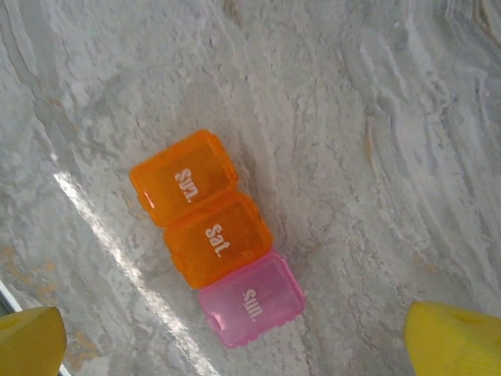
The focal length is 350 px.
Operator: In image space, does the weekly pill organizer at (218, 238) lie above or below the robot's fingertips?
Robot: above
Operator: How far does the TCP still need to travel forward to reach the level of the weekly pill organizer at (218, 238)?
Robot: around 5.2 centimetres
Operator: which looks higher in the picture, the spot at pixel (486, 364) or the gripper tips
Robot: the gripper tips
